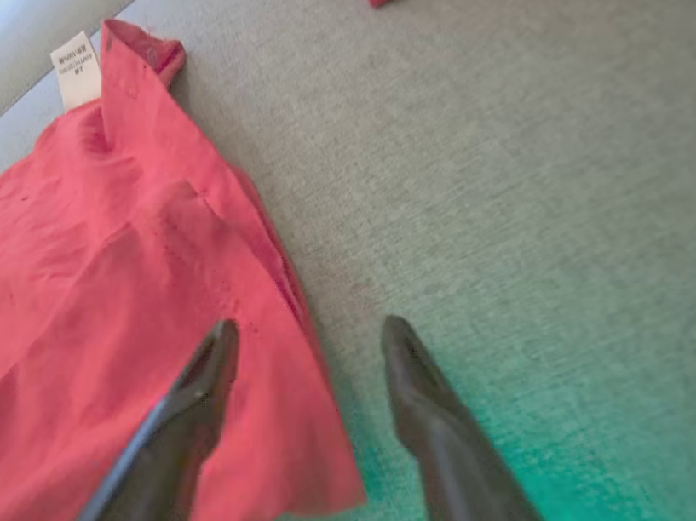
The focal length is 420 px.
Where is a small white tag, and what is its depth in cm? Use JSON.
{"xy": [74, 58], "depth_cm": 20.7}
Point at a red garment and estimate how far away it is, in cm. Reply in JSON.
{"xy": [36, 303], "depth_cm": 16.5}
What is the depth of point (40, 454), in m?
0.13
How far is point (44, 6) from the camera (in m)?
0.54
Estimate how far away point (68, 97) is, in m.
0.21
